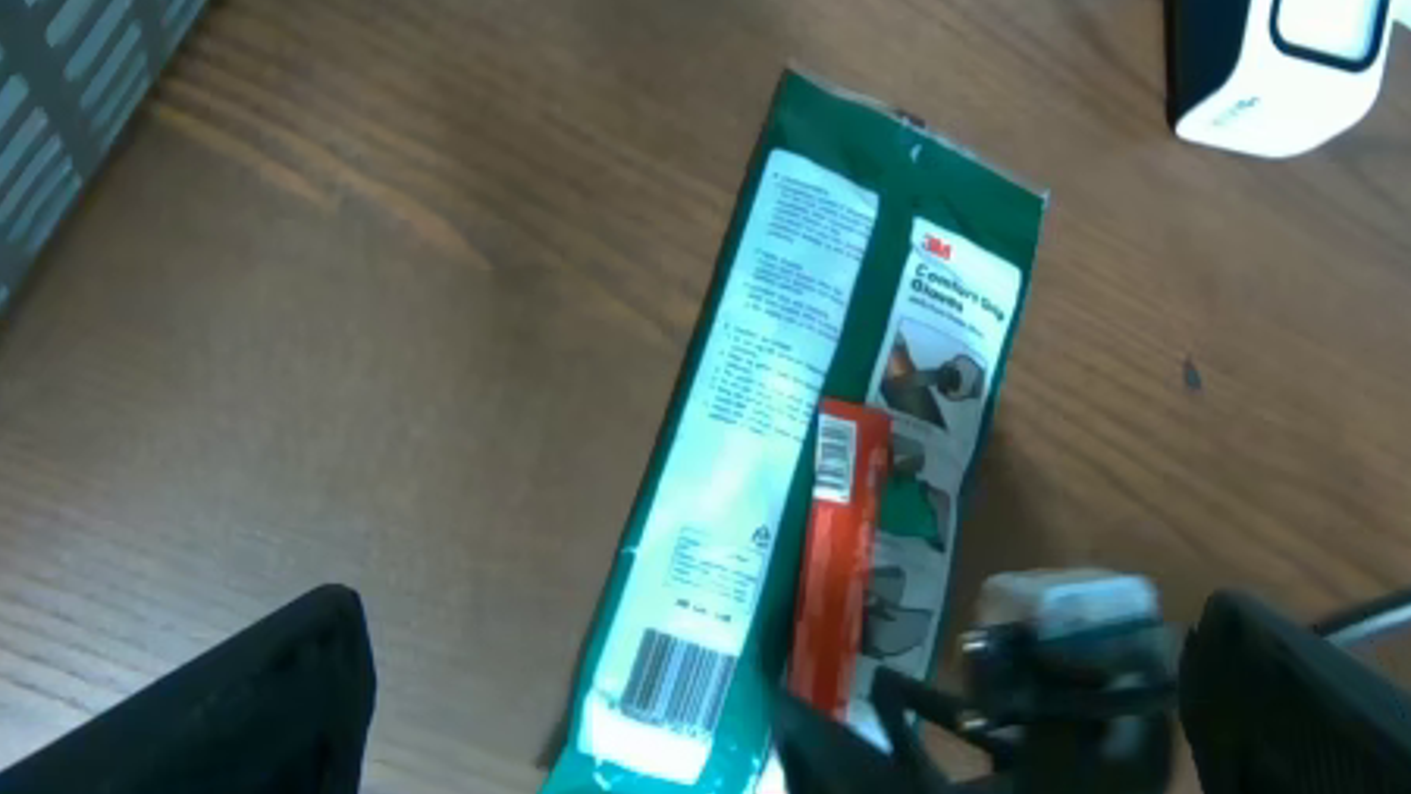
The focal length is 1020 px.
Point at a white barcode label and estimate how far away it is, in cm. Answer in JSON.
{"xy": [681, 673], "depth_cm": 36.7}
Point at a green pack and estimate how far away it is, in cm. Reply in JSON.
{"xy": [876, 252], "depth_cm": 43.0}
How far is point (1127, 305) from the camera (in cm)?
48.9
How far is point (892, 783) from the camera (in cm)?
28.0
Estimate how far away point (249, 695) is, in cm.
7.5
